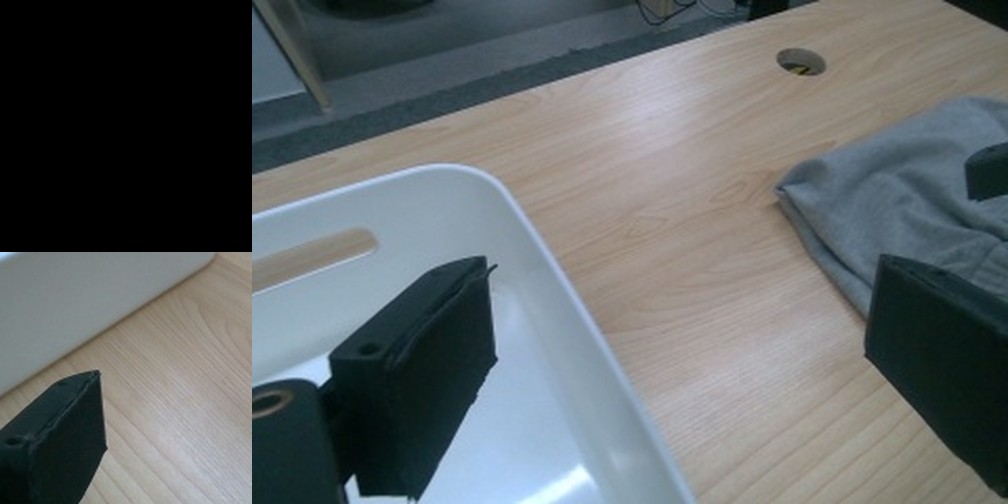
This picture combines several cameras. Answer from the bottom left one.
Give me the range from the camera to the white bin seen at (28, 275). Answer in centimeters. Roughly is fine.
~22 cm
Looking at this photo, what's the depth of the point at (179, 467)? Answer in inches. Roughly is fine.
~8 in
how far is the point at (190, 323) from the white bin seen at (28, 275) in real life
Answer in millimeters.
~116 mm
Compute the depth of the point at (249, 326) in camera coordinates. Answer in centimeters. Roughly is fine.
~25 cm
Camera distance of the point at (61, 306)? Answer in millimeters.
~247 mm
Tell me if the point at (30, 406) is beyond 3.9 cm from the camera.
yes
